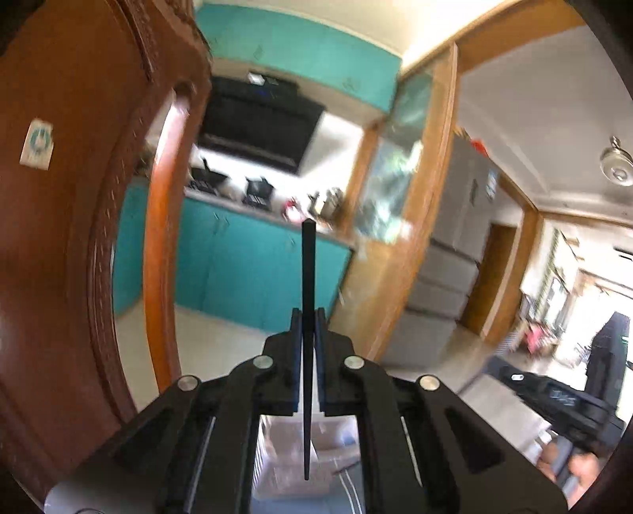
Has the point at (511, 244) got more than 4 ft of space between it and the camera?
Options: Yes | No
Yes
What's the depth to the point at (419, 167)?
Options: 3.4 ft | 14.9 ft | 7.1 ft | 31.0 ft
3.4 ft
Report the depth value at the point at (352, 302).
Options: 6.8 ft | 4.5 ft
4.5 ft
